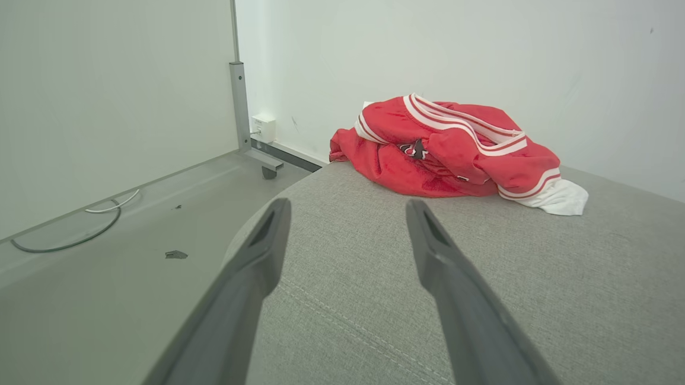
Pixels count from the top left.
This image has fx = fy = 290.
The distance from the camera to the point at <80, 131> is 64 cm.
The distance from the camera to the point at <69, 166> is 64 cm.
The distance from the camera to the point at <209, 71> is 85 cm.
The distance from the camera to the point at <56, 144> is 61 cm.
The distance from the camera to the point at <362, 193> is 37 cm.
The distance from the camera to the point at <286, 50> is 95 cm.
